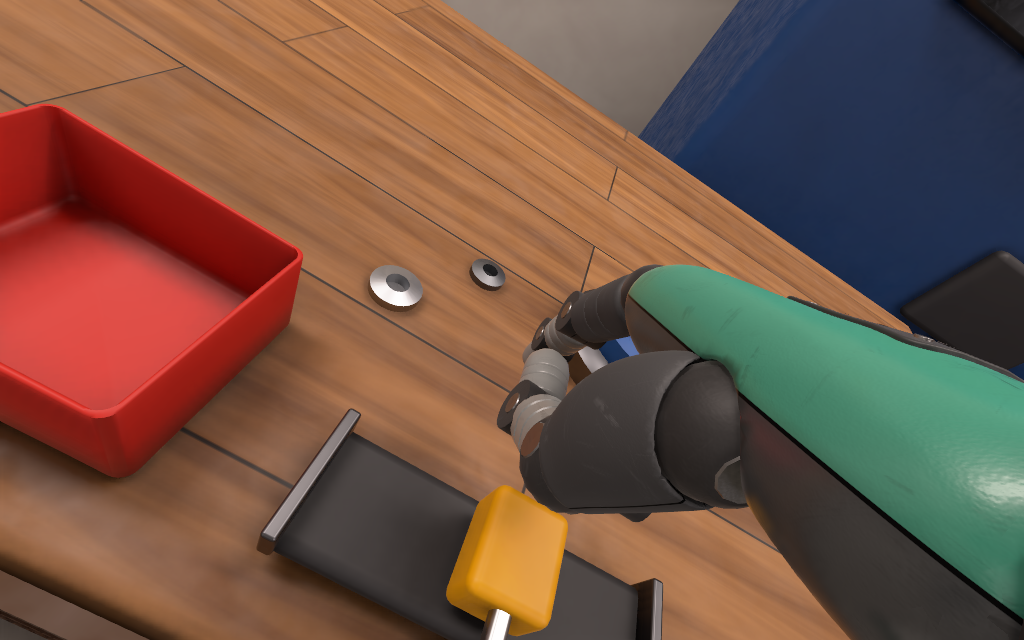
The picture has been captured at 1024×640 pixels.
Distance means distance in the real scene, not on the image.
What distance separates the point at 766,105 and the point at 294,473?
121.3 centimetres

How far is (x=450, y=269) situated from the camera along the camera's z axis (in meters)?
0.423

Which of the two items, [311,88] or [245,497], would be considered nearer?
[245,497]

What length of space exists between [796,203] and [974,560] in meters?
1.336

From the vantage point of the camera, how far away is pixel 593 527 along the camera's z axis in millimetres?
327

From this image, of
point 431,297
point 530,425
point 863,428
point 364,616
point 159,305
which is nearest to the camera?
point 863,428

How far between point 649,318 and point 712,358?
33 millimetres

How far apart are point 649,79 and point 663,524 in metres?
2.374

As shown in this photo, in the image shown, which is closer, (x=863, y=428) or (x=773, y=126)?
(x=863, y=428)

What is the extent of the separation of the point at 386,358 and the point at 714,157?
3.623ft

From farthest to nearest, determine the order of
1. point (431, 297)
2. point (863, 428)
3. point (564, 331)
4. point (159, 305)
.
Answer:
point (431, 297), point (159, 305), point (564, 331), point (863, 428)

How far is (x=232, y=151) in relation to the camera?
0.385 meters

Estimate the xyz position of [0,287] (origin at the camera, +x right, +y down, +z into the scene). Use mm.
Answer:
(-277, -18, 242)

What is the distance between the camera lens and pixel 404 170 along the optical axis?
0.485m

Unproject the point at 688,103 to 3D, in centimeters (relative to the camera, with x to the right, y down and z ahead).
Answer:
(56.3, -69.1, 142.9)

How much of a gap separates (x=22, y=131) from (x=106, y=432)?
18.8 centimetres

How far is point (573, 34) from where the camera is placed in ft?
7.202

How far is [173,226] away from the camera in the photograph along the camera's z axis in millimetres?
283

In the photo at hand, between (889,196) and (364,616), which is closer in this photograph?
(364,616)

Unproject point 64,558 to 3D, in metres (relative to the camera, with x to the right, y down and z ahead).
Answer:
(-0.196, 0.105, 0.196)

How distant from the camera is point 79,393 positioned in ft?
0.755

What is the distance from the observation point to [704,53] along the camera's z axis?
1.663 meters

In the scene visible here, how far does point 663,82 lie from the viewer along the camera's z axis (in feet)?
7.265
